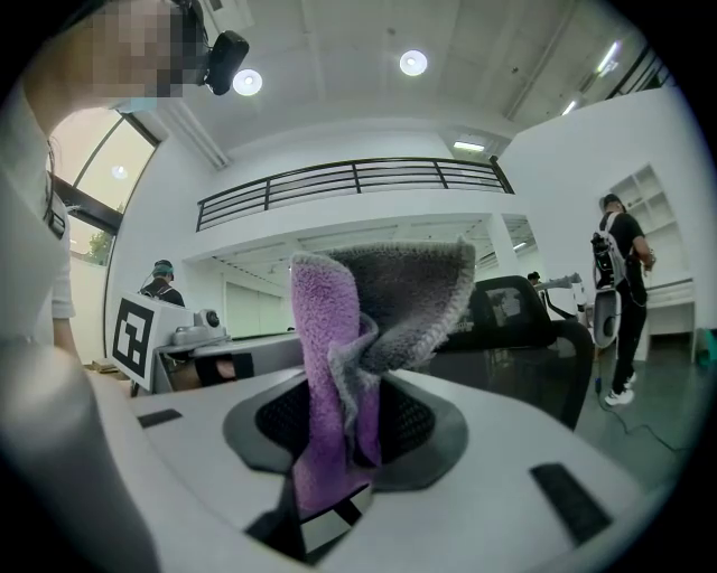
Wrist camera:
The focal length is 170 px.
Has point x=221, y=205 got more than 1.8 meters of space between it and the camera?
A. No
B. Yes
B
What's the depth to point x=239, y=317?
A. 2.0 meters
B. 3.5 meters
B
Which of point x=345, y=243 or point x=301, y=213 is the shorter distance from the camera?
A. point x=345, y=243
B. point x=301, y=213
B
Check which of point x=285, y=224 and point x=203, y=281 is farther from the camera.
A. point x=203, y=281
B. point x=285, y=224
A
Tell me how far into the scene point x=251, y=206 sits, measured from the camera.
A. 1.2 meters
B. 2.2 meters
B
